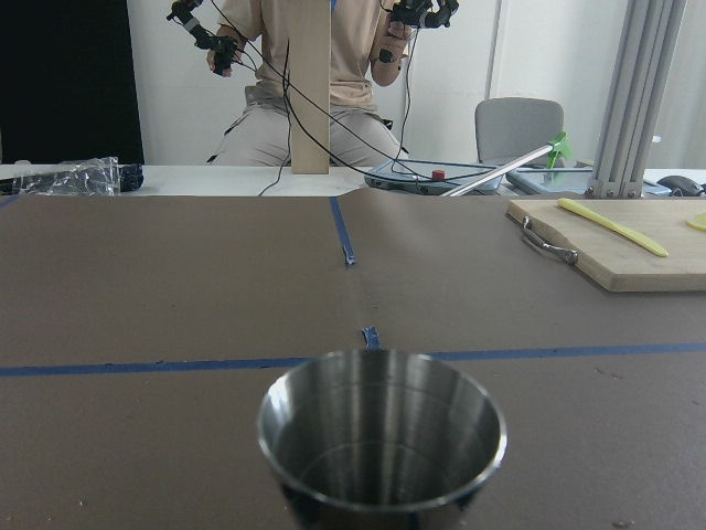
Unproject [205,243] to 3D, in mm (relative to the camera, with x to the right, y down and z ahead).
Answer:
(-148, -25, 515)

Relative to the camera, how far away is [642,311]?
1.320ft

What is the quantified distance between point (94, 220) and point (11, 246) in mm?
95

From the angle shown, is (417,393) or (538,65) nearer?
(417,393)

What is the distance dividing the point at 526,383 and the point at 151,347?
0.24 meters

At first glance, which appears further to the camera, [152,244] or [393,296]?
[152,244]

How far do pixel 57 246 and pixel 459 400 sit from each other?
48.8 centimetres

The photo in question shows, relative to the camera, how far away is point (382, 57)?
5.029 feet

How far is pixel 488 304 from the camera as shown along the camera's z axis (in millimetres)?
407

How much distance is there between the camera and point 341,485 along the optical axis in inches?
5.25

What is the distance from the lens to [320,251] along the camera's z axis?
505 millimetres

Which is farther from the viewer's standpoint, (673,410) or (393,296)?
(393,296)

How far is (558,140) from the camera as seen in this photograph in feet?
4.18

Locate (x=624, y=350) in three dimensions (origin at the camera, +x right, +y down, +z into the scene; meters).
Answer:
(0.184, 0.056, 0.348)

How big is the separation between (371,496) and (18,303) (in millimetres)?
363

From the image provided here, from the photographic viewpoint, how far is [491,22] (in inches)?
96.43

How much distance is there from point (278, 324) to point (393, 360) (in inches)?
9.81

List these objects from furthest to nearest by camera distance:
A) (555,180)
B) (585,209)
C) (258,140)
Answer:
1. (258,140)
2. (555,180)
3. (585,209)

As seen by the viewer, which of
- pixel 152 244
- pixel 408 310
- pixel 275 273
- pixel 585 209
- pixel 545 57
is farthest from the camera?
pixel 545 57

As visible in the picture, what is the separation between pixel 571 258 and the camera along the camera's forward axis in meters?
0.48

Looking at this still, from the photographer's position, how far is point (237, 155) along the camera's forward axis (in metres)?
1.47

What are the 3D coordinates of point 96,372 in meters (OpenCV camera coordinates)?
(-0.155, 0.063, 0.308)

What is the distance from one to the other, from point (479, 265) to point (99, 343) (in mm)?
322
